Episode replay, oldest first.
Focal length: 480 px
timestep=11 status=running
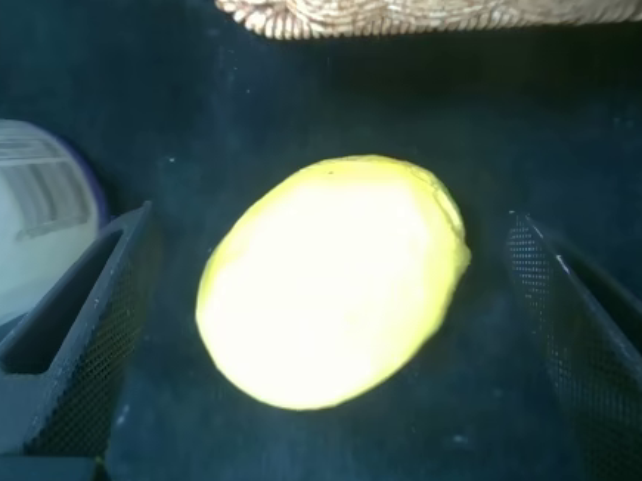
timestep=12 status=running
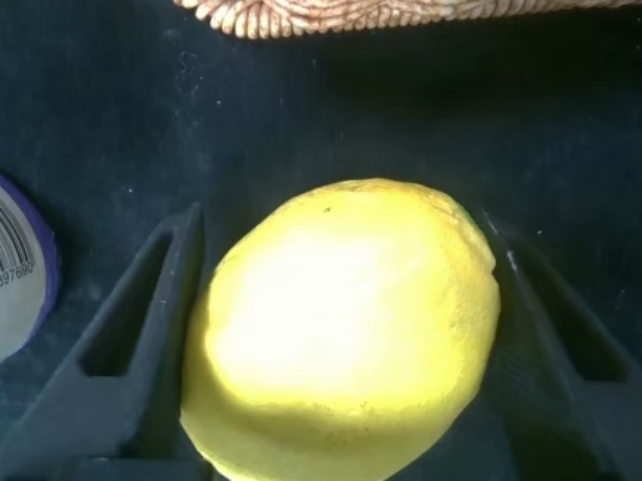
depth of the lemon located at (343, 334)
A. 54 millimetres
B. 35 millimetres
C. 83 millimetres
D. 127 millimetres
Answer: C
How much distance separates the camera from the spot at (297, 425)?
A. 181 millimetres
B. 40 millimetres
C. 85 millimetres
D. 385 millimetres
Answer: C
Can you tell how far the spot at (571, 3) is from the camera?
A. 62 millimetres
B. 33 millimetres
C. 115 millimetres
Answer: C
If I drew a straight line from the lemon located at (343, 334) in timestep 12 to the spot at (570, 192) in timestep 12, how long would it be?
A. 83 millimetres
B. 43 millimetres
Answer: A
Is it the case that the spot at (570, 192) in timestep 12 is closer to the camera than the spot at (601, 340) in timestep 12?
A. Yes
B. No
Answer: B
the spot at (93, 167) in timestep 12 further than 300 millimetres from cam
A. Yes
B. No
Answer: B
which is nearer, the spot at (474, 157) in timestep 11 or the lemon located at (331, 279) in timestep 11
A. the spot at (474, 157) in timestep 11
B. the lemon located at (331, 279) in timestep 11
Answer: B
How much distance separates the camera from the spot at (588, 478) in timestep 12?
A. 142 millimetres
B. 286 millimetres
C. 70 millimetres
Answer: C
